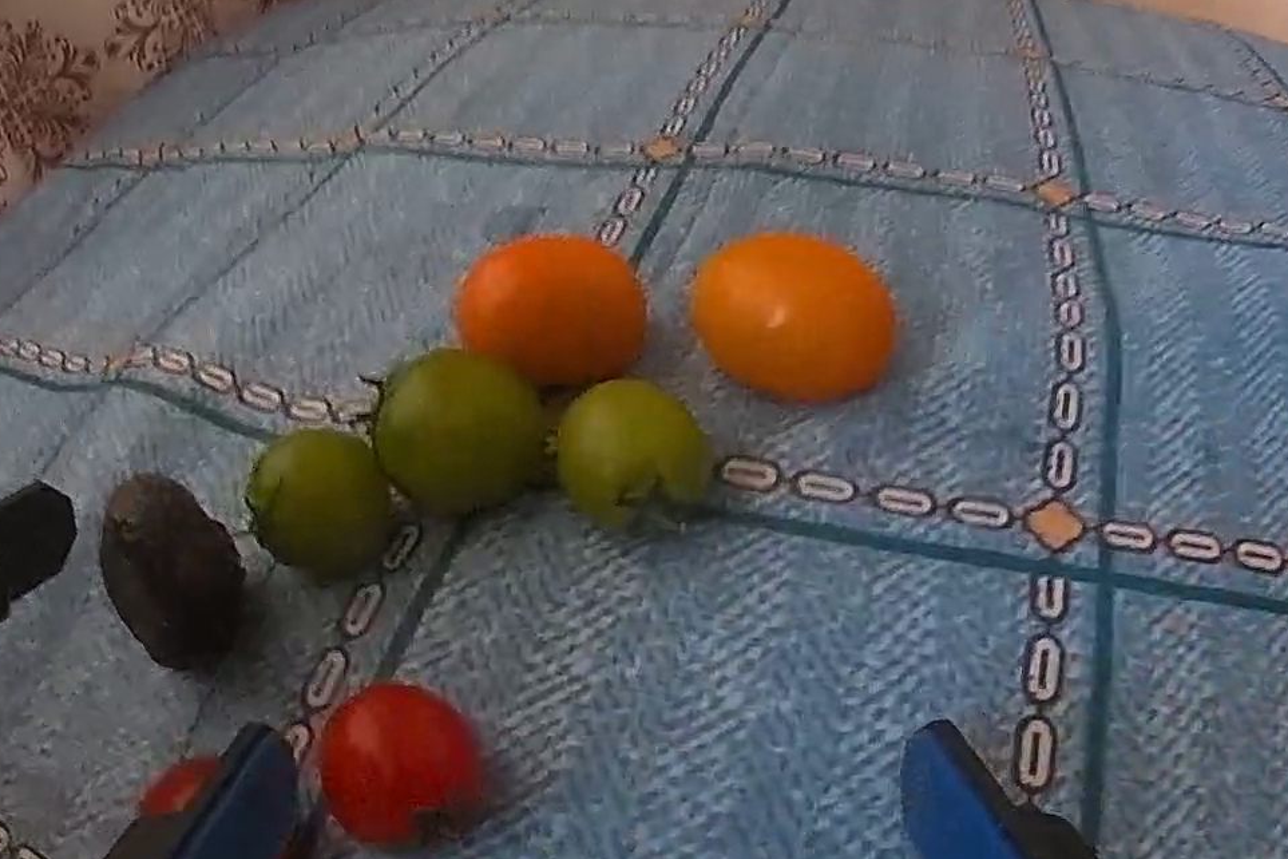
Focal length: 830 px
Q1. Regardless of apparent size in the photo, which is smaller, the red tomato at (396,753) or the orange at (797,319)?
A1. The red tomato

Q2. To get the orange at (797,319) over to the red tomato at (396,753), would it have to go right or left in the image?
A2. Left

Q3. Tell me whether the red tomato at (396,753) needs to go down or up in the image to reach the orange at (797,319).
A3. Up

